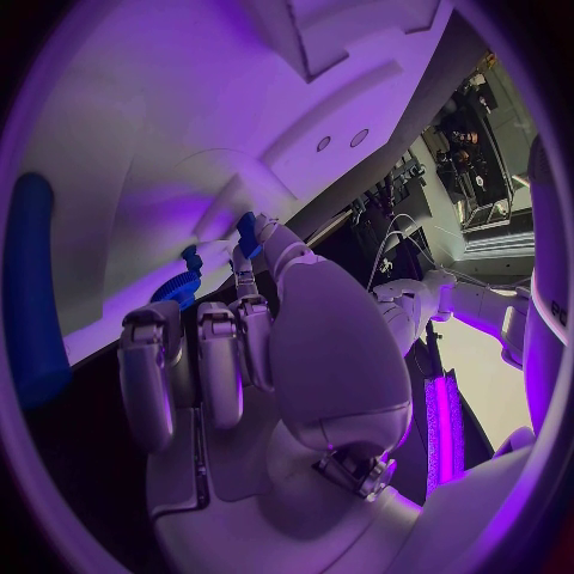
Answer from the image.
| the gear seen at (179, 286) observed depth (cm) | 14.6 |
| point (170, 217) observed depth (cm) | 8.1 |
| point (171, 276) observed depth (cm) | 14.0 |
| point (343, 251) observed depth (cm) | 228.2 |
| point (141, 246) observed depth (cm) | 7.8 |
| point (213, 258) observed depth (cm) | 18.6 |
